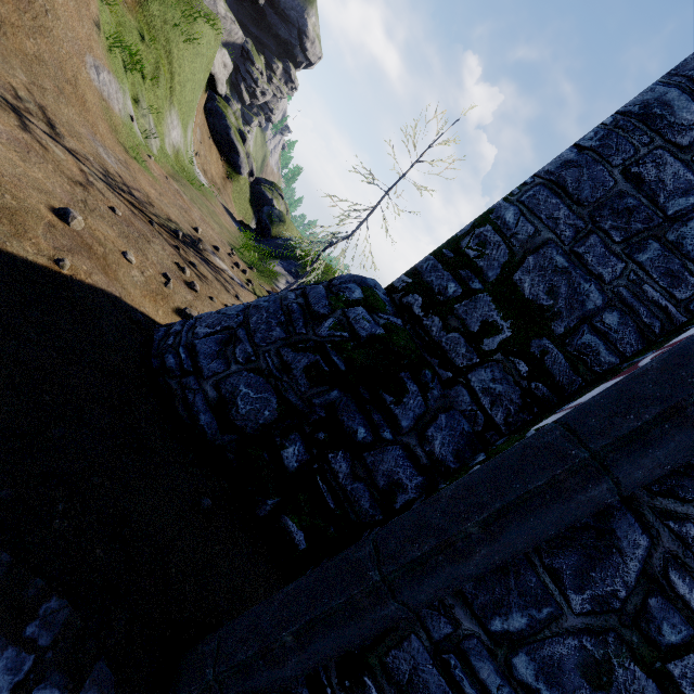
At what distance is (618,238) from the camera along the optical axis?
4.31m

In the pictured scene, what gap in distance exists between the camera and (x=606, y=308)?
424cm

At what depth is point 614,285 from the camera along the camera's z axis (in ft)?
14.0

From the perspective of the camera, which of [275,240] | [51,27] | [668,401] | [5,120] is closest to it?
[668,401]

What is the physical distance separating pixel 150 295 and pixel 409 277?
4219 mm

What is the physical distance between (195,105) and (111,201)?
19916mm

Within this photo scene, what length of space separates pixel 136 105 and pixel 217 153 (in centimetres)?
2293

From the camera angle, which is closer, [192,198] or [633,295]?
[633,295]

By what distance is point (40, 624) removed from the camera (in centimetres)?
212

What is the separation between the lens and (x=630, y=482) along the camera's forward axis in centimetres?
181

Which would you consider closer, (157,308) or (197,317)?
(197,317)

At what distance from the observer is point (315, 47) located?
7062 centimetres

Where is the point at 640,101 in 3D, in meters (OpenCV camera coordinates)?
(3.83, -3.20, 4.53)

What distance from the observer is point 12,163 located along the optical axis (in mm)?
4715

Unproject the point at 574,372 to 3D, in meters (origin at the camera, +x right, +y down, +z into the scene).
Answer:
(2.78, 0.31, 4.25)

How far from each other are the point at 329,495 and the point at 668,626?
10.1ft

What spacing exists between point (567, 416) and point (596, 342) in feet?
9.23

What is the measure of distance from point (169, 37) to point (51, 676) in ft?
74.8

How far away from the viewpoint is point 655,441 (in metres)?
1.73

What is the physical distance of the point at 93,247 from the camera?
16.3 ft

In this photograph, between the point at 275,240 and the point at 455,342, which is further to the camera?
the point at 275,240

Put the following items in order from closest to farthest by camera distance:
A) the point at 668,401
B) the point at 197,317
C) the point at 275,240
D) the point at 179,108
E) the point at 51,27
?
the point at 668,401 < the point at 197,317 < the point at 51,27 < the point at 179,108 < the point at 275,240

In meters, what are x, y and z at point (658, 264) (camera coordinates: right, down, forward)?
(3.72, -0.99, 4.14)
